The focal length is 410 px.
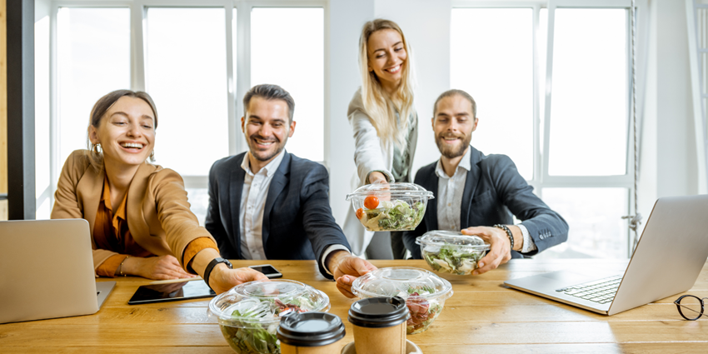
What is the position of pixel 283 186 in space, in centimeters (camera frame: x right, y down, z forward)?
(-33, 5, 197)

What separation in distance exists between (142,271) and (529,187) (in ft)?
5.83

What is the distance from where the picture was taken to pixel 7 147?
1658 mm

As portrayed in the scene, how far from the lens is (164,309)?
43.8 inches

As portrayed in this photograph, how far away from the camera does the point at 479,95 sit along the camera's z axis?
389 centimetres

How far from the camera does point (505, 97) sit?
3895 millimetres

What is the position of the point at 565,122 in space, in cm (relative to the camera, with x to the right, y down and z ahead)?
(198, -51, 389)

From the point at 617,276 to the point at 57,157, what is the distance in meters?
4.34

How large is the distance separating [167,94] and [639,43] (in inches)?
167

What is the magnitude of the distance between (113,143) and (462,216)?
5.33ft

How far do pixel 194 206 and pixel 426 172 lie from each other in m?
2.44

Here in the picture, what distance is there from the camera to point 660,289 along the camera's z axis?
1134 millimetres

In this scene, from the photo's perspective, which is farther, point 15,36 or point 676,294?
point 15,36

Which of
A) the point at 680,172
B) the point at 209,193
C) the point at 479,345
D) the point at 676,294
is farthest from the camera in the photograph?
the point at 680,172

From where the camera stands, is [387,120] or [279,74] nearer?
[387,120]

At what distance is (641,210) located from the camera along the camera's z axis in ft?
12.4

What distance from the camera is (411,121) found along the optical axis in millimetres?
2428

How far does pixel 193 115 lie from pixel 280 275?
277cm

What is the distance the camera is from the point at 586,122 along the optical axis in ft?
12.7

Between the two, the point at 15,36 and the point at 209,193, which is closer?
the point at 15,36

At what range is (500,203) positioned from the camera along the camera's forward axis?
2170 millimetres

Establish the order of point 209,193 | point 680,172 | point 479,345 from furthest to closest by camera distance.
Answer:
point 680,172, point 209,193, point 479,345

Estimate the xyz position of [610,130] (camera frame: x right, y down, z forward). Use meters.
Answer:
(2.42, -0.44, 3.89)
